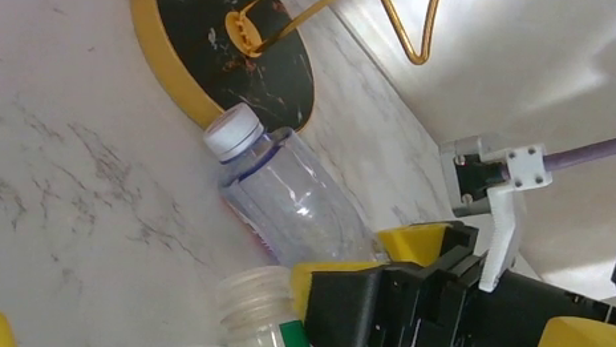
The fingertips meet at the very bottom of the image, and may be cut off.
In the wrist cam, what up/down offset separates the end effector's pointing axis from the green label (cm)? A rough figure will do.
12 down
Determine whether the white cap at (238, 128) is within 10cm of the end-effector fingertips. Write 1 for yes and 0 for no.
0
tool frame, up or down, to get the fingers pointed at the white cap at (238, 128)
down
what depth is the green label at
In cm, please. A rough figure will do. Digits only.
25
